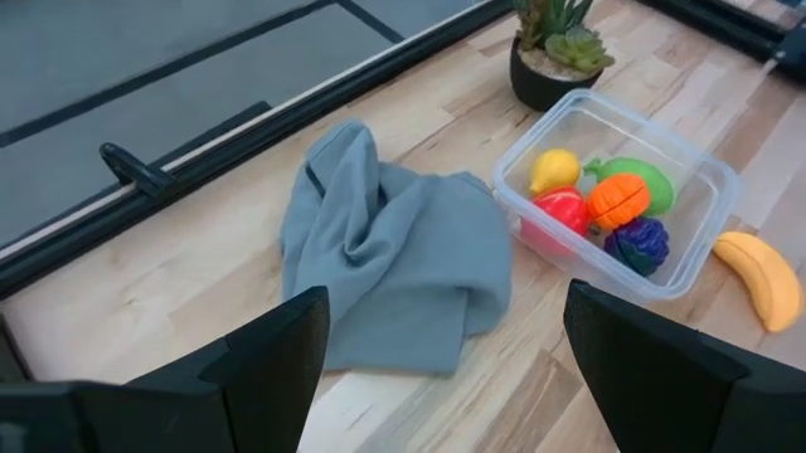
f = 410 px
Suppose the orange pumpkin gets flicked horizontally so it leaves the picture as soon as possible. Does it go left or right? -> right
To push the purple fruit at column 636, row 243 off the nearer of the photo's left and right edges, which side of it do I poke, right or left? -> left
